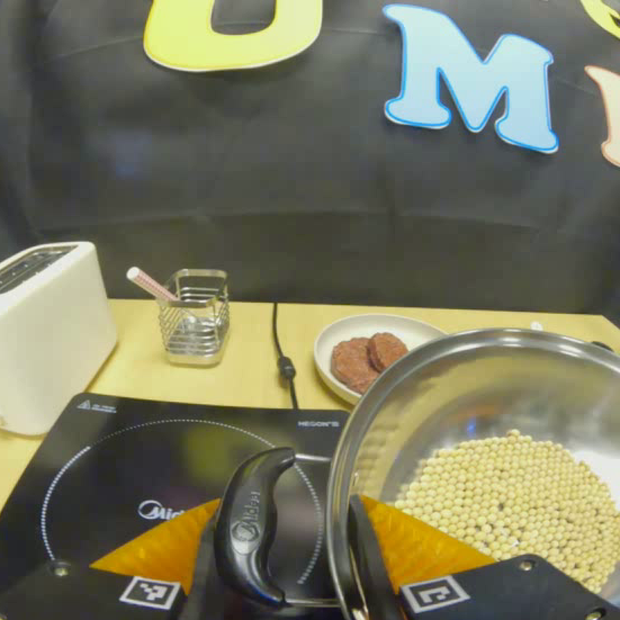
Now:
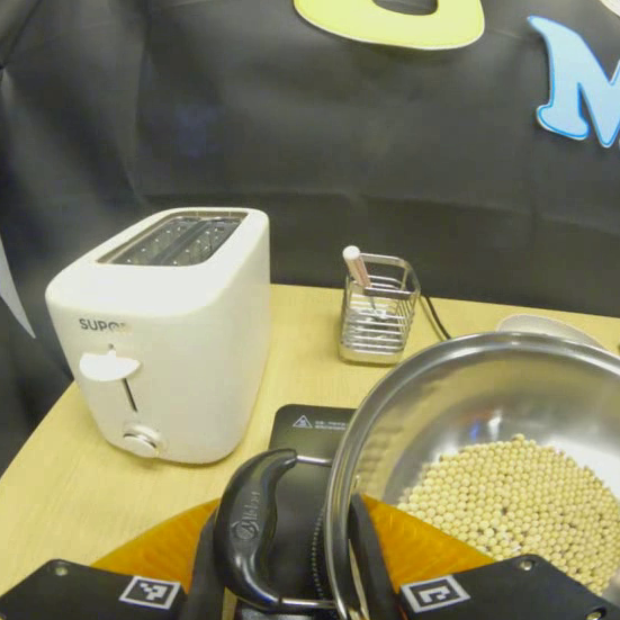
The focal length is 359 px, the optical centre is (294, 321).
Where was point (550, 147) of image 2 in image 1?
[406, 142]
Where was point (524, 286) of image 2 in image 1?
[393, 285]
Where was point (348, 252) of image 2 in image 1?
[136, 271]
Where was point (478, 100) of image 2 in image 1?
[318, 107]
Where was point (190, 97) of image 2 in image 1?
[66, 143]
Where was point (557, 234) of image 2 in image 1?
[423, 230]
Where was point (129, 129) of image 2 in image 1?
[25, 175]
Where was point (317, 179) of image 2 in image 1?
[169, 204]
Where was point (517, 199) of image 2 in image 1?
[368, 200]
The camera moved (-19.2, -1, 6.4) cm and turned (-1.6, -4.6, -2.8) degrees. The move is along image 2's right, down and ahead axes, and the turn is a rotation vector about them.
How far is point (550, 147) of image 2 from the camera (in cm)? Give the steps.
Same point in image 1: (406, 142)
Lens distortion: too large to triangulate
Estimated depth ≈ 42.9 cm
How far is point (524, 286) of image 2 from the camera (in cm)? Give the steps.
Same point in image 1: (393, 285)
Lens distortion: too large to triangulate
Estimated depth ≈ 57.8 cm
